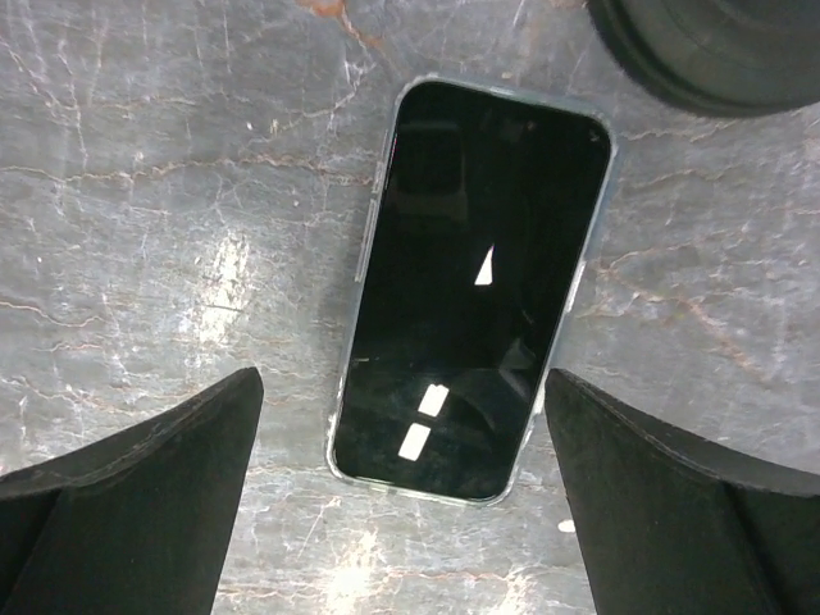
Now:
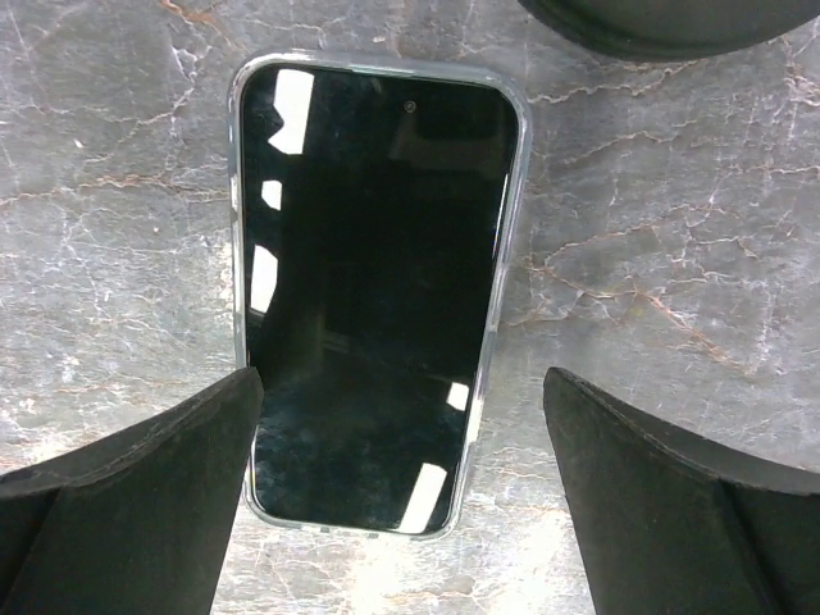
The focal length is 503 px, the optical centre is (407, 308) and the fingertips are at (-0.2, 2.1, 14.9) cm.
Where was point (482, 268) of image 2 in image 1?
[564, 267]
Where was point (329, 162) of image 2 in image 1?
[460, 163]
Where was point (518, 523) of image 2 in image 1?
[559, 505]
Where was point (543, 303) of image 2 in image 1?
[605, 300]
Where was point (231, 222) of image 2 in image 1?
[361, 204]
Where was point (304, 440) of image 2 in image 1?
[390, 402]
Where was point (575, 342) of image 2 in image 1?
[627, 338]
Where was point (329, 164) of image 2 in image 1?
[460, 165]
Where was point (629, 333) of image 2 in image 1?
[671, 334]
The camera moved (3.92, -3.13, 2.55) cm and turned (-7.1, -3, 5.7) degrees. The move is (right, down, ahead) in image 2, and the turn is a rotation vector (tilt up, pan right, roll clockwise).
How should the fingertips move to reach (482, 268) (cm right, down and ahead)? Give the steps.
Same point in image 1: (564, 267)
Lens distortion: small
Without the rotation = (564, 267) rotated by (7.1, 3, -5.7) degrees = (589, 185)
Disparity in x = 589 - 482 = 107 px
Pixels from centre = 589 - 407 = 182 px
Depth = (focal length * move right - pixels from centre * move ahead) / disparity = (503 * 3.92 - 182 * 2.55) / 107 = (1971.76 - 464.1) / 107 = 1507.66 / 107 = 14.1 cm
Right of the camera = (x - centre x) * depth / focal length = (482 - 407) * 14.1 / 503 = 2.1 cm
Down from the camera = (y - centre y) * depth / focal length = (268 - 308) * 14.1 / 503 = -1.1 cm
From the fingertips = (right, down, depth) - fingertips = (2.1, -1.1, 14.1) - (-0.2, 2.1, 14.9) = (2.3, -3.2, -0.8) cm
Between the fingers? no
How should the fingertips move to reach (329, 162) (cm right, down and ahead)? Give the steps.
Same point in image 1: (460, 163)
Lens distortion: small
Without the rotation = (460, 163) rotated by (7.1, 3, -5.7) degrees = (471, 85)
Disparity in x = 471 - 329 = 142 px
Pixels from centre = 471 - 407 = 64 px
Depth = (focal length * move right - pixels from centre * move ahead) / disparity = (503 * 3.92 - 64 * 2.55) / 142 = (1971.76 - 163.2) / 142 = 1808.56 / 142 = 12.7 cm
Right of the camera = (x - centre x) * depth / focal length = (329 - 407) * 12.7 / 503 = -2.0 cm
Down from the camera = (y - centre y) * depth / focal length = (162 - 308) * 12.7 / 503 = -3.7 cm
From the fingertips = (right, down, depth) - fingertips = (-2.0, -3.7, 12.7) - (-0.2, 2.1, 14.9) = (-1.8, -5.8, -2.2) cm
Between the fingers? no
